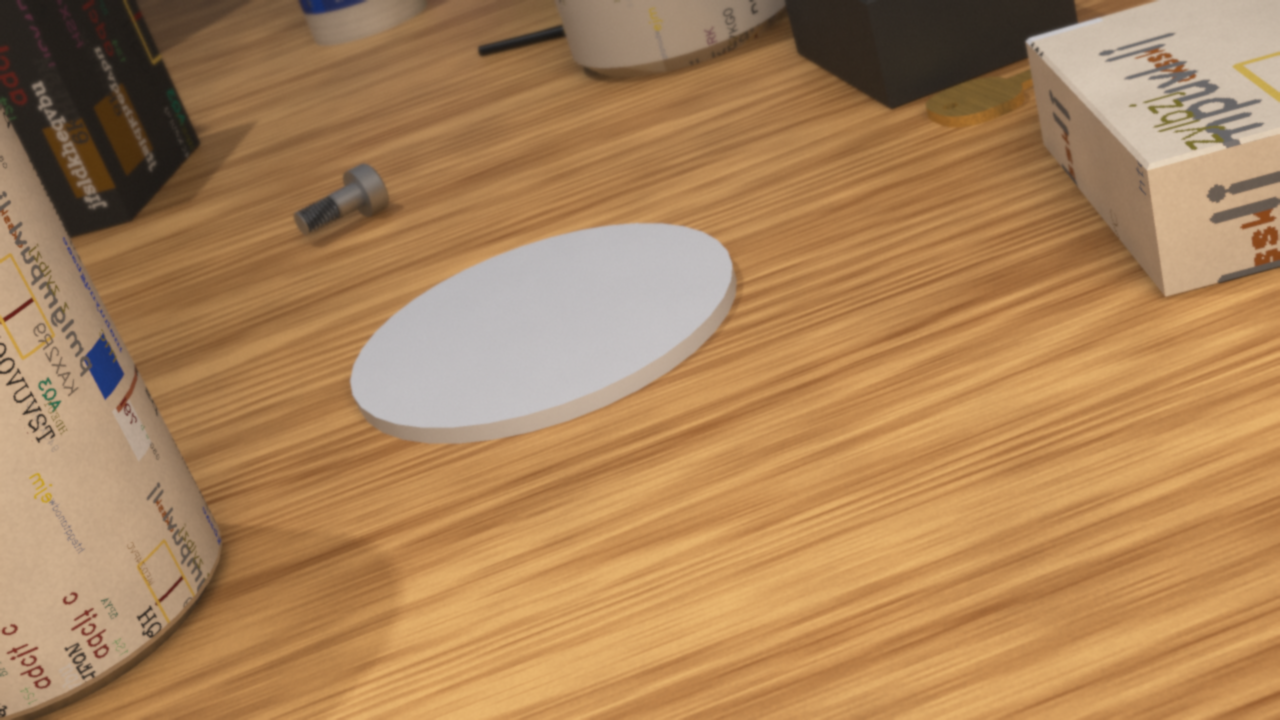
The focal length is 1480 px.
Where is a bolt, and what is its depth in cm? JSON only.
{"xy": [346, 200], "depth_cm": 44.0}
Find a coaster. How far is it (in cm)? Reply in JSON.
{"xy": [544, 333], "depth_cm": 33.0}
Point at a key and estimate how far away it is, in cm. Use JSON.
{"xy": [978, 100], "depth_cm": 37.9}
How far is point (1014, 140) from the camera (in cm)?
35.8
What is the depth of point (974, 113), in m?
0.372
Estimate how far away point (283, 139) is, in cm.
55.7
